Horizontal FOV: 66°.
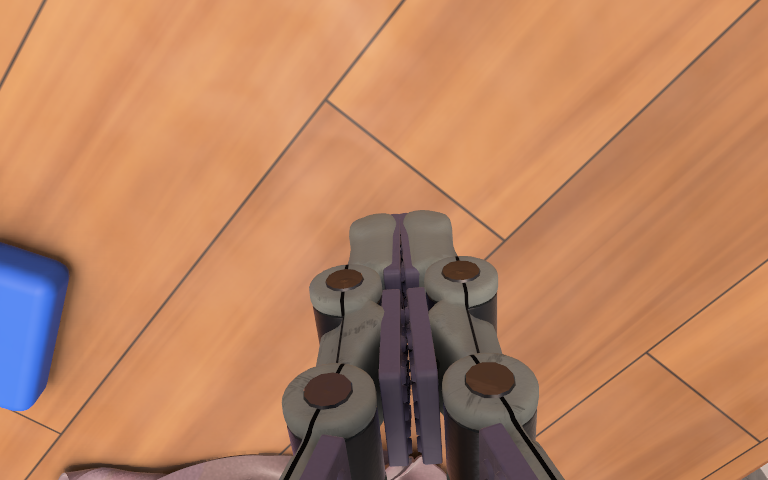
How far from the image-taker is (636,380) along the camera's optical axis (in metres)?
0.34

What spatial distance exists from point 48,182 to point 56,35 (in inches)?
2.69

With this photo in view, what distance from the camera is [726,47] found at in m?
0.25

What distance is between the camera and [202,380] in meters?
0.33

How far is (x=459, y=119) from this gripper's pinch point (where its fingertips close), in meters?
0.14

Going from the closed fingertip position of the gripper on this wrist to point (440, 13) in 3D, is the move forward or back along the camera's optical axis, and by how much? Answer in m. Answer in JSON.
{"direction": "forward", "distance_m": 0.100}

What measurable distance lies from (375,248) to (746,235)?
9.44 inches

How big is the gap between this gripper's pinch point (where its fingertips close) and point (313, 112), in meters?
0.14

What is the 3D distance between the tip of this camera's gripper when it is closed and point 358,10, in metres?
0.14

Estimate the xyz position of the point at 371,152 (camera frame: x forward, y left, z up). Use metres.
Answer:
(0.268, 0.006, 0.040)

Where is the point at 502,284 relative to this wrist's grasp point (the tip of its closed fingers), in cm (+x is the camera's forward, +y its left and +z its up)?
(16.3, -5.6, -1.2)

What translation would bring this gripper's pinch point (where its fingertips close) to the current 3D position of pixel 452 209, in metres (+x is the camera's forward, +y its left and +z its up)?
(0.143, -0.028, 0.025)

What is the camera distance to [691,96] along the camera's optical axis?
25.7 centimetres

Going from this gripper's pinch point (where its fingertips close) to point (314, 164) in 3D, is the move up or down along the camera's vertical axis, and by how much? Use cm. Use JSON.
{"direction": "up", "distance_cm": 4.5}

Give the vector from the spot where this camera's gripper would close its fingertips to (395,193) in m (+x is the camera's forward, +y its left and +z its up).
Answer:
(0.138, -0.001, 0.032)

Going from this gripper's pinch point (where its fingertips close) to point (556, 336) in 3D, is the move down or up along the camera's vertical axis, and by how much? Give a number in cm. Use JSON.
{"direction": "down", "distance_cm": 4.1}

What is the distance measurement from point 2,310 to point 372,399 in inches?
10.04

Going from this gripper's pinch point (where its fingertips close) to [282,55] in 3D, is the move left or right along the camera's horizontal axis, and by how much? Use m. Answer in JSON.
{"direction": "left", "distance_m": 0.047}

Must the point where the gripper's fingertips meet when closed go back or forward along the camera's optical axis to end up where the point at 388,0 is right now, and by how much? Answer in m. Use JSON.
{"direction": "forward", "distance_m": 0.098}

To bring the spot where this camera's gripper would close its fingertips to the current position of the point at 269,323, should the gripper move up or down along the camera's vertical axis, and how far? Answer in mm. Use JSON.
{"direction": "down", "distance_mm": 33}
